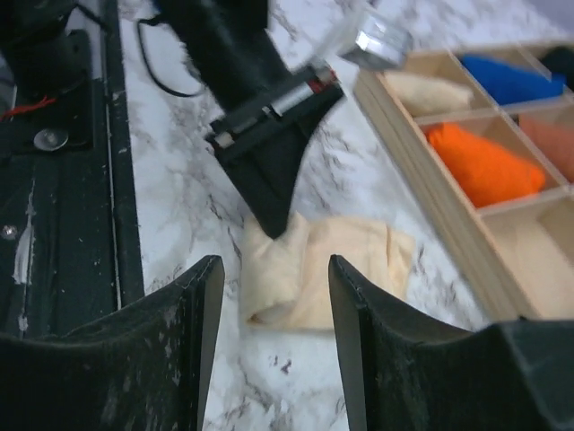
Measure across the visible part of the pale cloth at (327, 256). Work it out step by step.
Actual span ≈ 9.1 cm
Opposite edges: (325, 328), (329, 218)
Span in the image = √((329 − 325)² + (328 − 218)²) = 110 px
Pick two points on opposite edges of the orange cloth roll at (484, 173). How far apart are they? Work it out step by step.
Actual span ≈ 9.9 cm
Opposite edges: (429, 142), (524, 196)
Span in the image = √((524 − 429)² + (196 − 142)²) = 109 px
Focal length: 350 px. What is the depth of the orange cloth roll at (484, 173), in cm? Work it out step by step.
Distance = focal length × actual span ÷ span in the image = 350 × 9.9 ÷ 109 = 31.8 cm
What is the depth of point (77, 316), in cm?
26.0
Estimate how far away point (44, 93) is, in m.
0.36
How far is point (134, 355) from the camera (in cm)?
6.4
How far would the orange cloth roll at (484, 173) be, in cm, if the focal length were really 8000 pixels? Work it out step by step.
Distance = focal length × actual span ÷ span in the image = 8000 × 9.9 ÷ 109 = 726.6 cm
